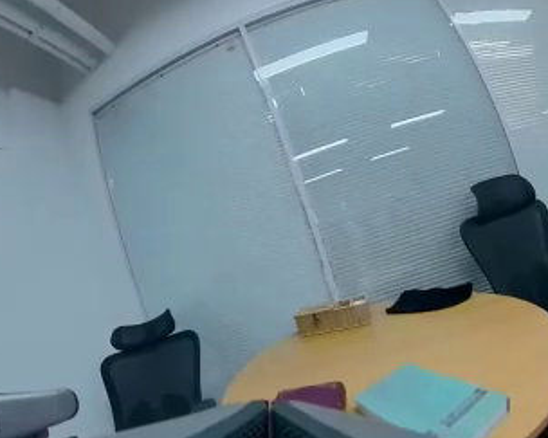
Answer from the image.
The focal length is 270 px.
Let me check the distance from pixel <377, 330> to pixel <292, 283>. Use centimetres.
Approx. 49.5 centimetres

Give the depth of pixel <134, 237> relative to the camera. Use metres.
Approx. 1.422 metres

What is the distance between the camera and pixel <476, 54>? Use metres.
Approx. 1.138 metres

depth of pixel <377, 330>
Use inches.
Approx. 33.6 inches

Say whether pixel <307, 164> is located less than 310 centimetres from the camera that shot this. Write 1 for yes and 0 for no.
1

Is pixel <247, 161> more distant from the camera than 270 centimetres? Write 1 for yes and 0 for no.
0

